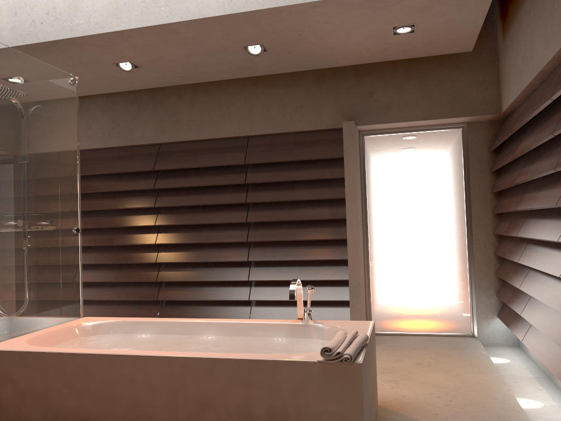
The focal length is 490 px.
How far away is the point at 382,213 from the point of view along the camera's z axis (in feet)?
15.6

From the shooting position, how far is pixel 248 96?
15.8 feet

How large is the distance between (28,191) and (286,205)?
2365mm

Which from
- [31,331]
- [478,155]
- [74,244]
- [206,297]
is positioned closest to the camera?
[31,331]

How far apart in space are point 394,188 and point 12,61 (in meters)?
3.34

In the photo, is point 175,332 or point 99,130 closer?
point 175,332

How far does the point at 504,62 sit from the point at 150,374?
3.62m

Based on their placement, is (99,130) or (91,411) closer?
(91,411)

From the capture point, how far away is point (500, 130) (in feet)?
14.4

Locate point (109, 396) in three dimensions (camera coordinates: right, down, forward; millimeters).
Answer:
(-821, 895, 2338)

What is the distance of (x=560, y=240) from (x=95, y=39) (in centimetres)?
331

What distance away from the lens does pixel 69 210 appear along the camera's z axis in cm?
332

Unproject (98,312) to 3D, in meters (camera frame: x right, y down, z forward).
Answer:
(-1.92, 1.08, 5.12)

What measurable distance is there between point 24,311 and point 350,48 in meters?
3.01

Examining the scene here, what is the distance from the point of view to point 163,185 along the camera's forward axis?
4.95 meters

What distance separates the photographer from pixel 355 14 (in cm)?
329

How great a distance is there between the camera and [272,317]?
4.64 meters

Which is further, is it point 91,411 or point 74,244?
point 74,244

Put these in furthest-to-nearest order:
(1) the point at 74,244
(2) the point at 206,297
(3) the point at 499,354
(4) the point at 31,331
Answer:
(2) the point at 206,297 > (3) the point at 499,354 > (1) the point at 74,244 > (4) the point at 31,331

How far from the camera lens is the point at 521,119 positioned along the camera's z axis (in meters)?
3.34

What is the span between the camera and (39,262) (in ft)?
9.92

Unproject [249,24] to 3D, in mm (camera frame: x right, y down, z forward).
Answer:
(-216, -1296, 3385)

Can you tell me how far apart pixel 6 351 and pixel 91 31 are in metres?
2.23
